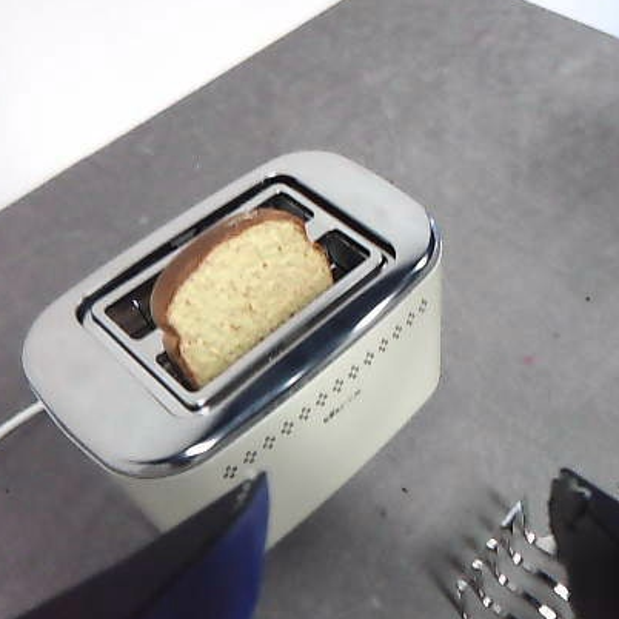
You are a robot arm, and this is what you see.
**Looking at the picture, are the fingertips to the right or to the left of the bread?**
right

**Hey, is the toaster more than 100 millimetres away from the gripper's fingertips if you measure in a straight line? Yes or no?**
yes

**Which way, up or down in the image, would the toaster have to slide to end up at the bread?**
up

